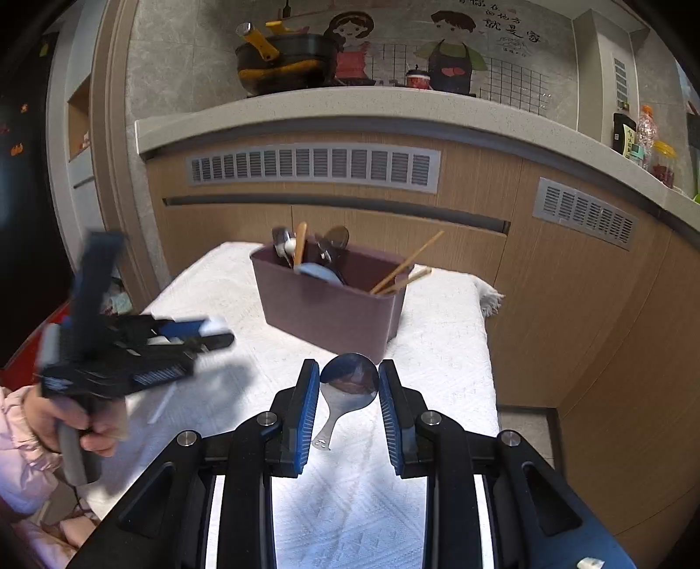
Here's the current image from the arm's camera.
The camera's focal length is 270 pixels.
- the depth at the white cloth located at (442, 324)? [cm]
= 37.8
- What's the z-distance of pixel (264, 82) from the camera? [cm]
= 54.0
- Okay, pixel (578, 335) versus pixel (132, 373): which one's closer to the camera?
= pixel (132, 373)
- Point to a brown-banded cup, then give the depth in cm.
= brown-banded cup not visible
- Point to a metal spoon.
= (348, 383)
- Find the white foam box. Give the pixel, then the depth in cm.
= can't see any white foam box
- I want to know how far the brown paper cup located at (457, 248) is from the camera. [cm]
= not in frame
